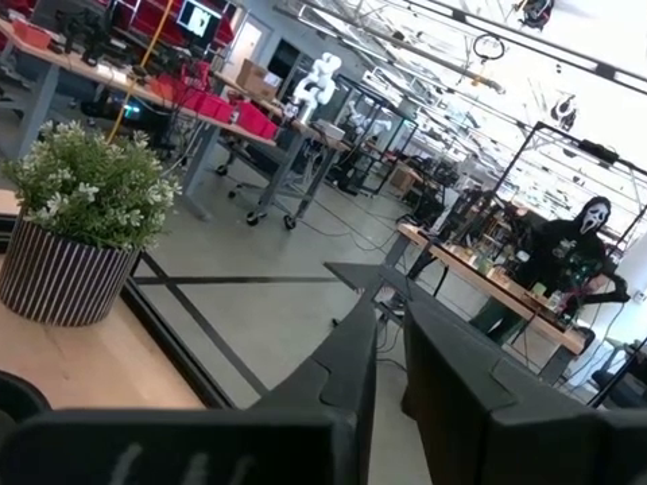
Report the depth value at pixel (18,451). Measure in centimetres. Looks like 3.6 cm.
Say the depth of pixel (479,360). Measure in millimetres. About 70 mm.
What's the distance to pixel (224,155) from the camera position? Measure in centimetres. 522.0 cm, roughly.
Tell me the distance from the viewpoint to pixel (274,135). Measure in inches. Somewhere near 137.9 in.
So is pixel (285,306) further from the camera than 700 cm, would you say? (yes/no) No.
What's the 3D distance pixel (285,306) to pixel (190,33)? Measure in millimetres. About 2940 mm apart.
